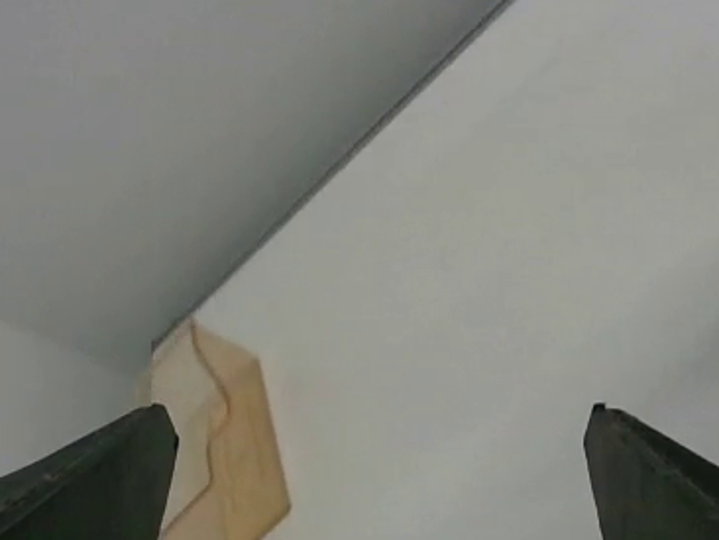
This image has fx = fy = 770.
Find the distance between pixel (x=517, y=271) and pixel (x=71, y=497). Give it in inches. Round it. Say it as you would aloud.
Fourteen inches.

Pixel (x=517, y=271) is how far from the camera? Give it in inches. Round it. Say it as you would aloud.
Eighteen inches.

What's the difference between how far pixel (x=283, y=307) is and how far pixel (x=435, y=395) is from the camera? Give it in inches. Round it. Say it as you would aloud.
Seven inches.

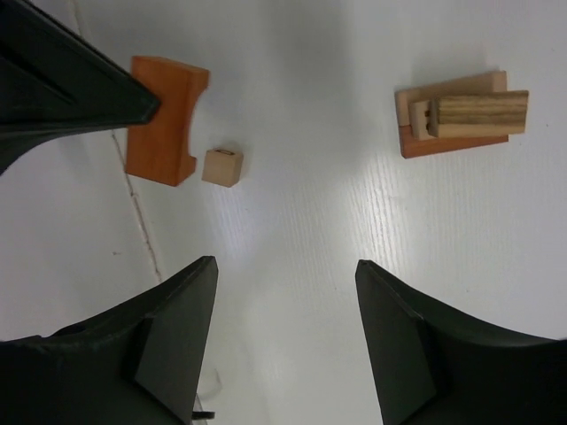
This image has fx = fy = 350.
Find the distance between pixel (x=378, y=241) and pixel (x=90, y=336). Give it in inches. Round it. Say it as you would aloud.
Thirteen inches.

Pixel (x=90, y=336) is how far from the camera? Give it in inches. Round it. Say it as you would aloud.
Three inches.

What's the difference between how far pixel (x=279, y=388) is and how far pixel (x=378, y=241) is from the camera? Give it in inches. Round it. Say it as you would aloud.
Three inches.

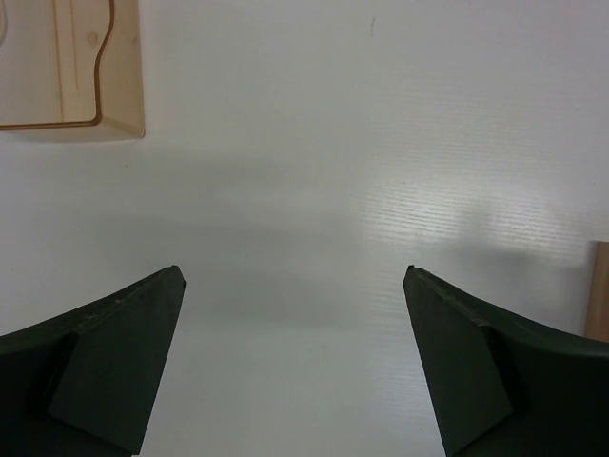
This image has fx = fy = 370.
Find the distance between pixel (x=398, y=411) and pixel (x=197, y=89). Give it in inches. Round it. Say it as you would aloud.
Eleven inches.

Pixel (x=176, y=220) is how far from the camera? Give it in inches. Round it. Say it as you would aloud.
Eleven inches.

